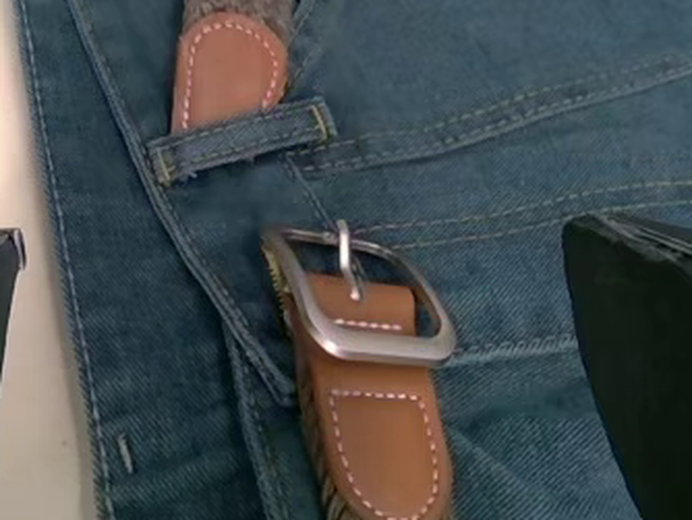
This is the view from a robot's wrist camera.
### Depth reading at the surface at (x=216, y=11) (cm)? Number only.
19.3

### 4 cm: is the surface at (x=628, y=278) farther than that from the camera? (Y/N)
Y.

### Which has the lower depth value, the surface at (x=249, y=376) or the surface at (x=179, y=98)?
surface at (x=249, y=376)

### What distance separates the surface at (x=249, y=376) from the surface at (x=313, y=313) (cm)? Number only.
1.8

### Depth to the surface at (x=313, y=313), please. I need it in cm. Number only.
16.1

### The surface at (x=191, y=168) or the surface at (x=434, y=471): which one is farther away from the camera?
surface at (x=191, y=168)

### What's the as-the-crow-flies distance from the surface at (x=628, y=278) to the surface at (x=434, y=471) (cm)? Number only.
7.5

